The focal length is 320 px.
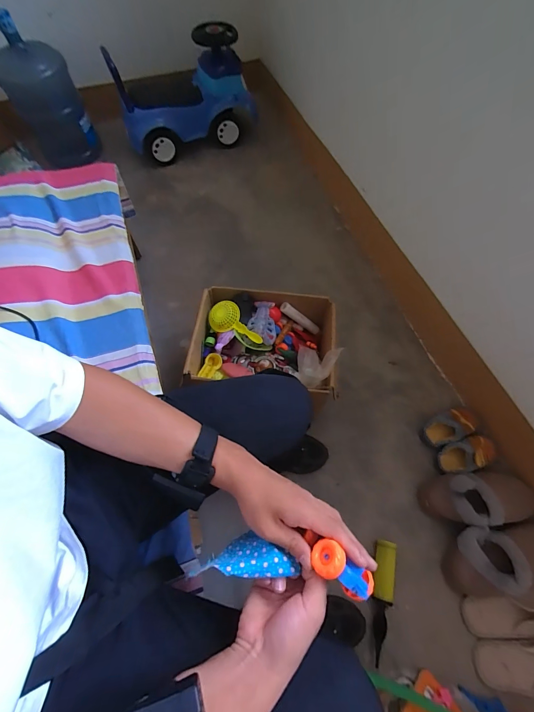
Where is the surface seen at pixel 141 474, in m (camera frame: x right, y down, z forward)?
(-0.169, 0.159, 0.428)

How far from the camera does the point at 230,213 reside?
1.306 m

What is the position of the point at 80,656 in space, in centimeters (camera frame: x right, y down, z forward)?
(-18.5, 29.8, 31.5)

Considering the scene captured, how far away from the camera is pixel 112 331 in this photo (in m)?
0.678

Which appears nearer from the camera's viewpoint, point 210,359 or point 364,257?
point 210,359

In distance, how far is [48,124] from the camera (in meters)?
1.252

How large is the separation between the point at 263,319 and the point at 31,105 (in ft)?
4.188

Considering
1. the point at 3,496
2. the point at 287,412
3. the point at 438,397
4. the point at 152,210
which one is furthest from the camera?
the point at 152,210

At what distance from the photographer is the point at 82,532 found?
353mm

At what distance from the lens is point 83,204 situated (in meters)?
0.868

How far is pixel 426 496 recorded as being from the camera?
0.806 m

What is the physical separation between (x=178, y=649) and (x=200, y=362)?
1.896 ft

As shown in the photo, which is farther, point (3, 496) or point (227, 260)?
point (227, 260)

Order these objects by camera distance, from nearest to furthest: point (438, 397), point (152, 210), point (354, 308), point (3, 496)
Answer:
point (3, 496), point (438, 397), point (354, 308), point (152, 210)

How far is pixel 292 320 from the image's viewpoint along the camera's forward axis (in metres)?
0.895

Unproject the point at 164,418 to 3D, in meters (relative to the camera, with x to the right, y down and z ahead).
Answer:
(-0.117, 0.071, 0.364)

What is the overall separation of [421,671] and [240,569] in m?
0.678

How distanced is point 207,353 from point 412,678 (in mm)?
846

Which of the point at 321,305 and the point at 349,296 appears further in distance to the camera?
the point at 349,296

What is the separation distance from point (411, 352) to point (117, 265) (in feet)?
2.929

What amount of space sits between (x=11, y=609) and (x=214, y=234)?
3.974 ft

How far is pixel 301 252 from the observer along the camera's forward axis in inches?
49.22

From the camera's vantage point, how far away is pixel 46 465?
12.47 inches
